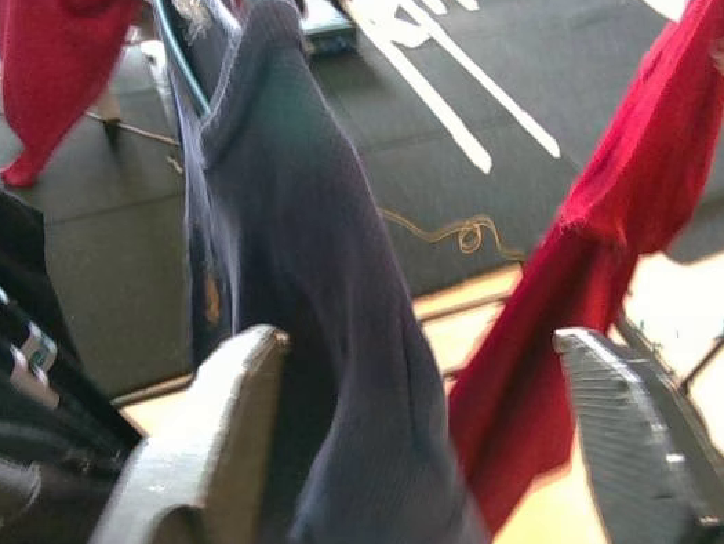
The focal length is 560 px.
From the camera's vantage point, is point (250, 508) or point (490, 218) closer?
point (250, 508)

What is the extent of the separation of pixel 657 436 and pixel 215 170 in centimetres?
12.7

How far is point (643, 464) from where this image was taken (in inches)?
2.94

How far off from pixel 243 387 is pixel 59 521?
2.74 inches

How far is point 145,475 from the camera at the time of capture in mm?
69

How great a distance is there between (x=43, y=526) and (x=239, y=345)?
6.3cm

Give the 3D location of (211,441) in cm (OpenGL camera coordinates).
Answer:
(-1.9, -2.2, -7.4)

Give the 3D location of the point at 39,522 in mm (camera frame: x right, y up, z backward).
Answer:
(-68, -52, -120)

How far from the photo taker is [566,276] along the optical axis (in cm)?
46.2

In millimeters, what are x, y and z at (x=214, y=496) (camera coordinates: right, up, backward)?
(-18, -28, -70)

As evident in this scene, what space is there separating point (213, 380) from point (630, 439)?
6.3 cm

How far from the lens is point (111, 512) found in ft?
0.213

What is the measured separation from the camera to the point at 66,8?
40.87 inches

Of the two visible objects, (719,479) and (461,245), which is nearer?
(719,479)

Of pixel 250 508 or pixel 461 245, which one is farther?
pixel 461 245

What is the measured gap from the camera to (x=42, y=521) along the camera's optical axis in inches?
4.75

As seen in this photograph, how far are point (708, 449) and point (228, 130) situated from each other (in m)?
0.132

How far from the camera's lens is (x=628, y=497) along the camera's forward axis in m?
0.077

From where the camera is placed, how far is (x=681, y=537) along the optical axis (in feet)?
0.214

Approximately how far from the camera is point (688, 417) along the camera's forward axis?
0.248ft

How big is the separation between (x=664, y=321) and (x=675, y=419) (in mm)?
1095
